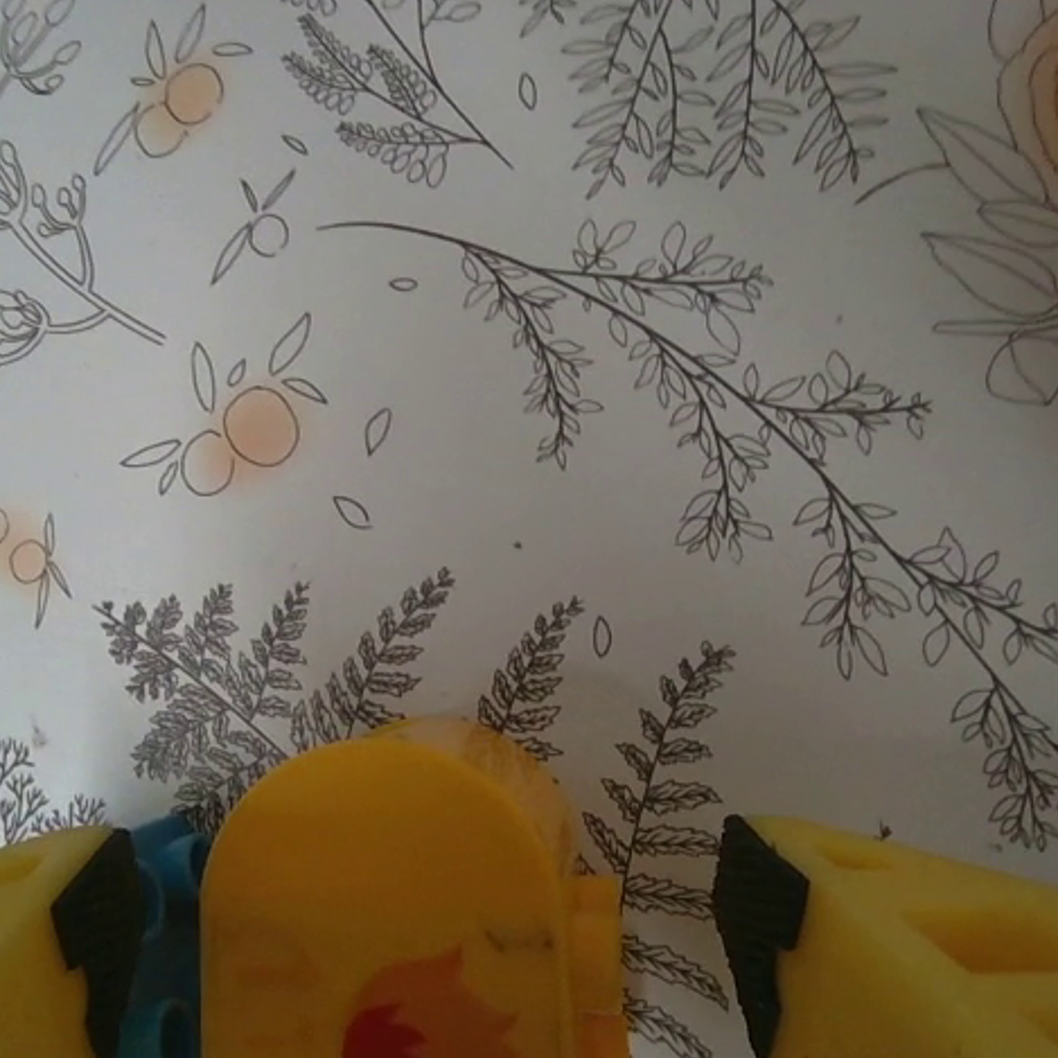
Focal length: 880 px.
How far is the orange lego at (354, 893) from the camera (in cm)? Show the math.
Physical size ≈ 4.5 cm
Opposite edges: (201, 893), (616, 893)
Apparent size = 616 − 201 = 415 px
Distance from the camera = focal length × physical size ÷ apparent size = 880 × 4.5 ÷ 415 = 9.5 cm
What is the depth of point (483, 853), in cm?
8.6
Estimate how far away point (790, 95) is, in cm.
12.0
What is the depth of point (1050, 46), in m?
0.113
